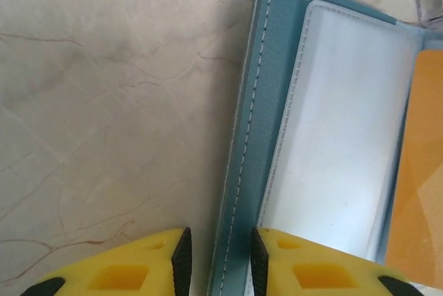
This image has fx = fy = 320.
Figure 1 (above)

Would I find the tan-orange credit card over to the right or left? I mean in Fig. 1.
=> right
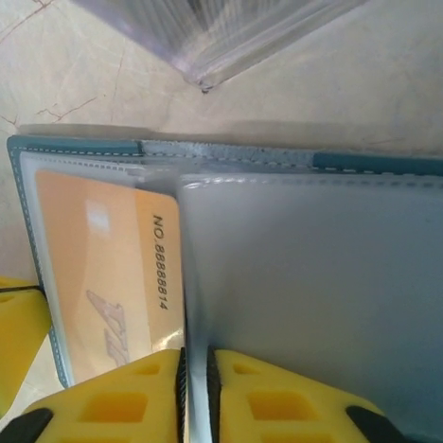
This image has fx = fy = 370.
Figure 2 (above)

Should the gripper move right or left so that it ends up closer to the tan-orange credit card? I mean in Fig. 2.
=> left
